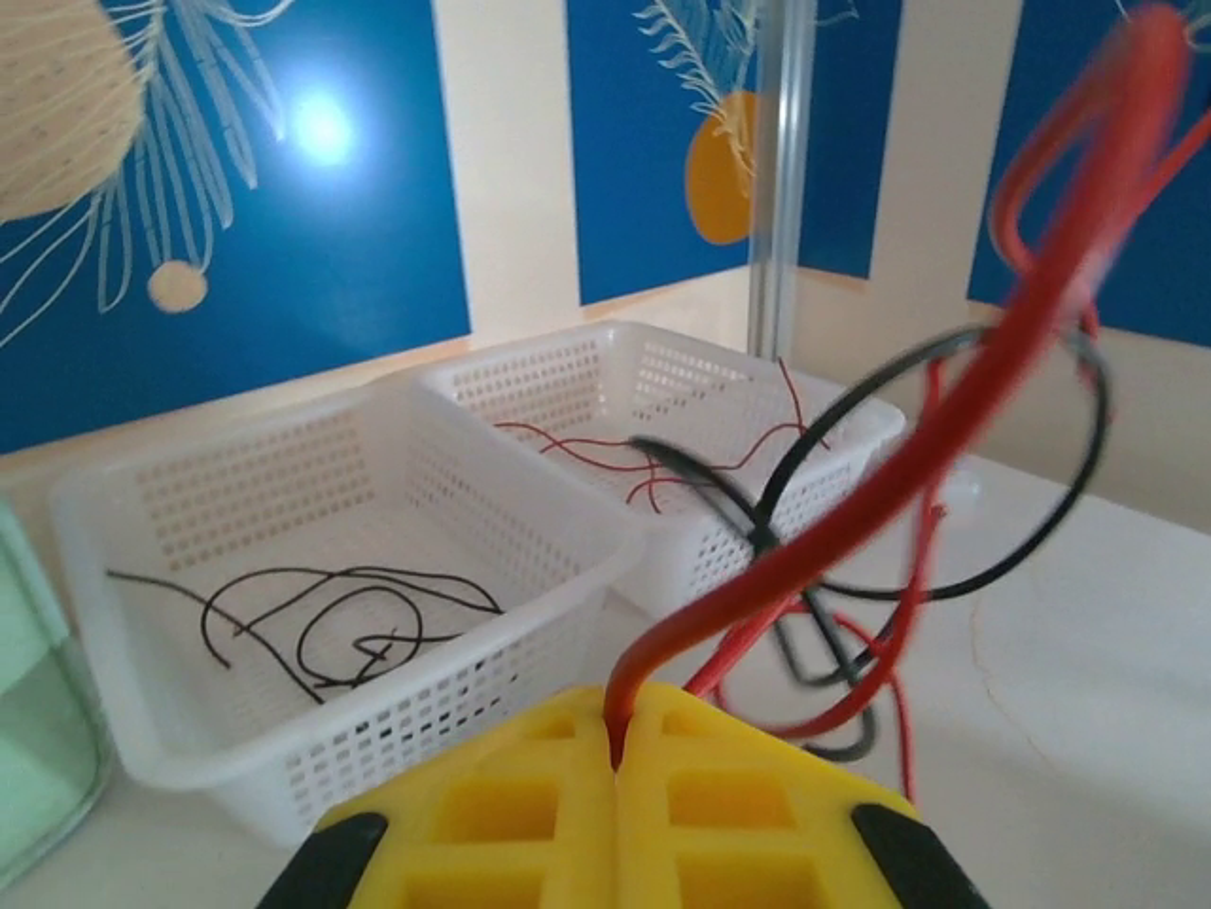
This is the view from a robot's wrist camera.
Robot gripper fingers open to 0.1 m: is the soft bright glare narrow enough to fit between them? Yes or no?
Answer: yes
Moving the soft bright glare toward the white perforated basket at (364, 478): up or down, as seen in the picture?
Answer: down
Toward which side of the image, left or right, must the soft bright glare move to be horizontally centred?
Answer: right
